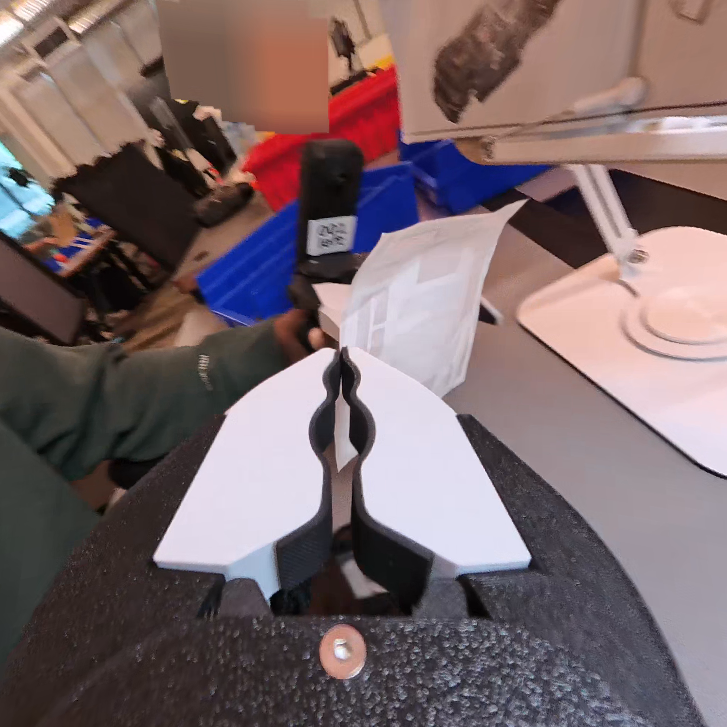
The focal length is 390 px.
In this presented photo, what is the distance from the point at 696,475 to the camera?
22.6 centimetres

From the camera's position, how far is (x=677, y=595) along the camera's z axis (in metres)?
0.192

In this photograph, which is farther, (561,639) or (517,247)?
(517,247)

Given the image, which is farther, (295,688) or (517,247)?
(517,247)

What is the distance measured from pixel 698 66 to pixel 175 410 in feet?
1.427

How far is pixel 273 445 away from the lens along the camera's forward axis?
3.35 inches

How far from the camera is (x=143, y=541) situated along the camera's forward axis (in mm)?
64

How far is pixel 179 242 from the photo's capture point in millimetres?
1123

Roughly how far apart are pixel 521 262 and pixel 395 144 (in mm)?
471

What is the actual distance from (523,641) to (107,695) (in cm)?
5.1

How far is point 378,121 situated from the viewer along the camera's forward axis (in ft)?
2.455

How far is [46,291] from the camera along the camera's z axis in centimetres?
76.7

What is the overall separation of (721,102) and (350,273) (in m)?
0.199

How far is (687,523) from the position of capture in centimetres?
21.1

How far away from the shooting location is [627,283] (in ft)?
1.133

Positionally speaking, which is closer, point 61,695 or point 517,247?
point 61,695

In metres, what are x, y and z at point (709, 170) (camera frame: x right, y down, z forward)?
(0.347, -0.194, 0.424)

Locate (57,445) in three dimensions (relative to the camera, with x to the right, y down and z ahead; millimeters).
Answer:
(-315, 84, 381)

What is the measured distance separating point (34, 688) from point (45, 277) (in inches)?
39.38

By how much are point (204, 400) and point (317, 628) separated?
15.17 inches

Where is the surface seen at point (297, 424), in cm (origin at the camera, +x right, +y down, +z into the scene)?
(-1.6, 1.5, 9.2)
